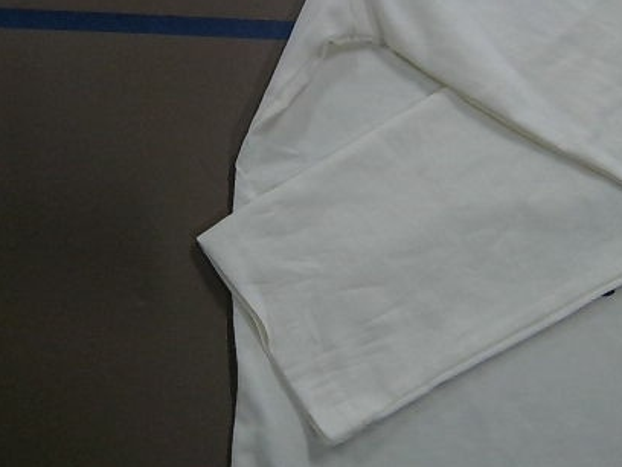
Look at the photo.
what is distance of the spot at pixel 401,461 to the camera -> About 327 millimeters from the camera.
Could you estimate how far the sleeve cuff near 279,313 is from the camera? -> 332 millimeters, roughly.
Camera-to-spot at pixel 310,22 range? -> About 353 millimeters.
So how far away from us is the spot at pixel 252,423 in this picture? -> Estimated at 324 millimeters.
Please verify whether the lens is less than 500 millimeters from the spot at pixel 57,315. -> yes
